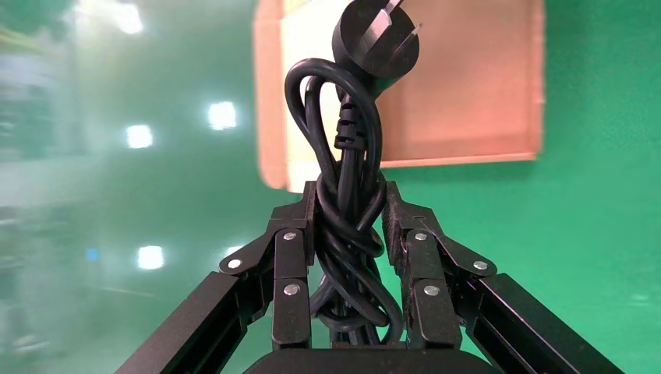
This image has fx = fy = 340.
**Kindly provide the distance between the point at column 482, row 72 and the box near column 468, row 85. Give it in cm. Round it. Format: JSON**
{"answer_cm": 2}

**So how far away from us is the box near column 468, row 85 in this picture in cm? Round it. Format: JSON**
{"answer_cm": 39}

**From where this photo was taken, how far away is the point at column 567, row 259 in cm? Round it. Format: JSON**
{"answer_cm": 36}

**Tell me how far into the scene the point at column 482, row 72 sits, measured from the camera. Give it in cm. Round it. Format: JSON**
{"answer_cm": 38}

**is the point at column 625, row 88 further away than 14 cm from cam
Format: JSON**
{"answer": true}

